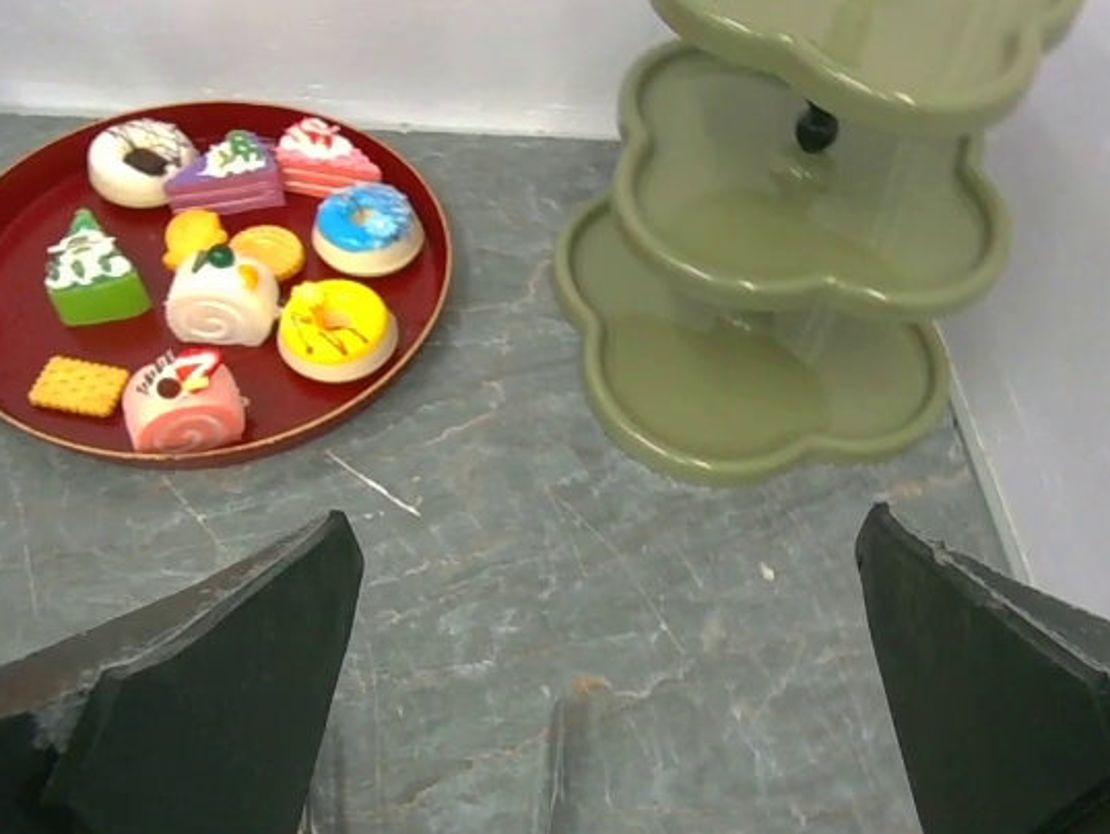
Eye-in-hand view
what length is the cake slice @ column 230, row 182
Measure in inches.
approximately 2.7 inches
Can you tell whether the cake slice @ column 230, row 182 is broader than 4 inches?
no
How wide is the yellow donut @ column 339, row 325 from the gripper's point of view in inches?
approximately 2.7 inches
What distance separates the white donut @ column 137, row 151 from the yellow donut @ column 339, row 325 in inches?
approximately 7.8 inches
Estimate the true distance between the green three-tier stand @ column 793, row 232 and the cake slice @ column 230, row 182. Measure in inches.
approximately 14.5 inches
